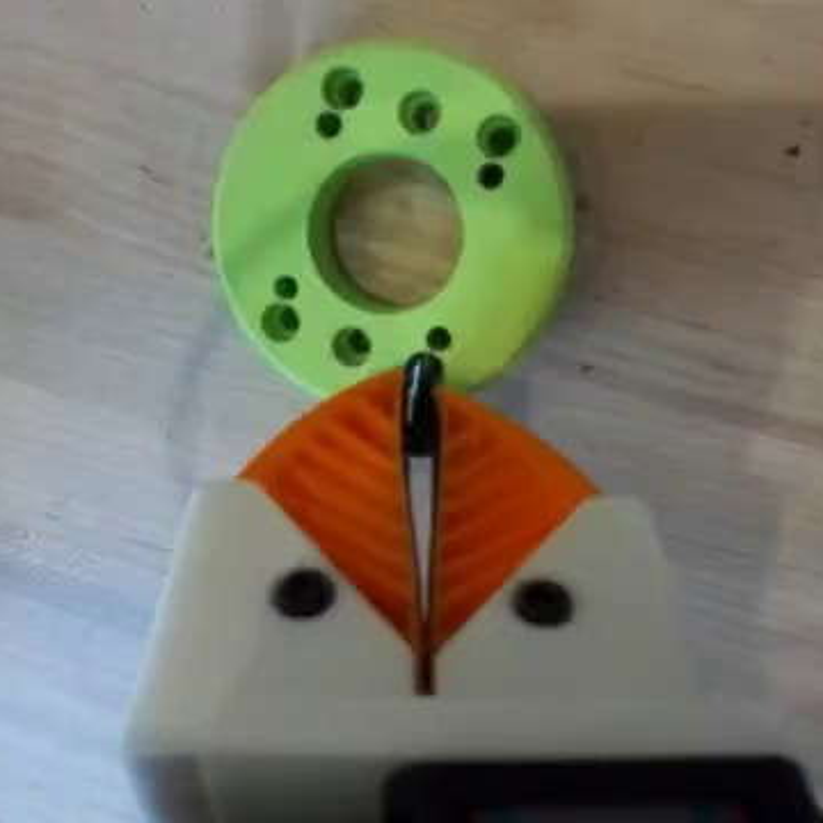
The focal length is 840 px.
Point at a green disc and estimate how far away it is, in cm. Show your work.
Location: (380, 101)
Endpoints: (215, 224), (571, 207)
Size in pixels = √((571 - 215)² + (224 - 207)²) = 356 px
Real size ≈ 8.7 cm
Distance from the camera = focal length × real size / size in pixels = 840 × 8.7 / 356 = 20.5 cm
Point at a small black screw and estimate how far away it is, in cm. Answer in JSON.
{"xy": [305, 593], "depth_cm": 12.0}
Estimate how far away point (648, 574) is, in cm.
12.4
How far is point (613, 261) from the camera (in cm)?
21.1
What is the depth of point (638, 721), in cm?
9.7
